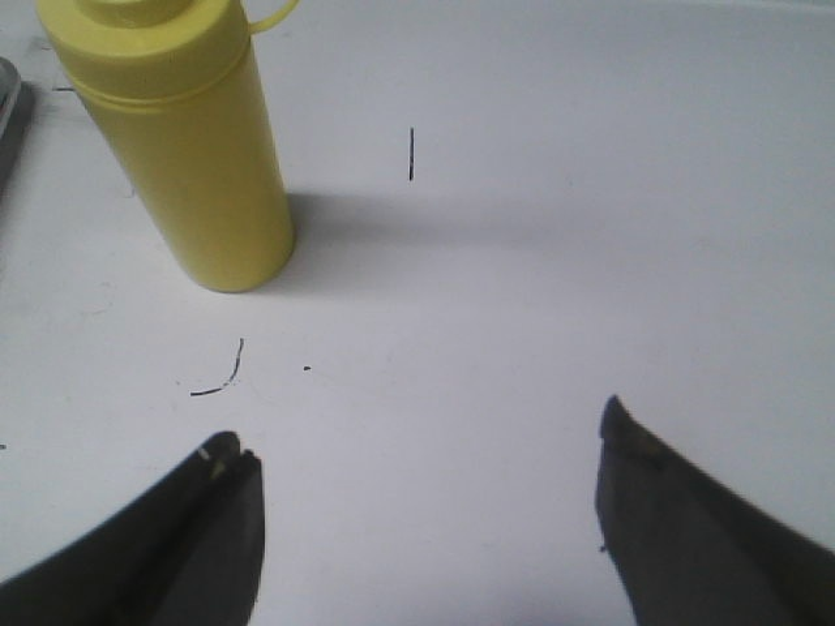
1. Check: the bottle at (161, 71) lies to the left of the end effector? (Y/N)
Y
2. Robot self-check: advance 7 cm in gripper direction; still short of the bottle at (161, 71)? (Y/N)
Y
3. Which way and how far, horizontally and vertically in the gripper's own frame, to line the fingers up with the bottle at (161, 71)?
left 8.4 cm, then up 6.6 cm
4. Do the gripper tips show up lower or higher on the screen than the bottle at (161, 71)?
lower
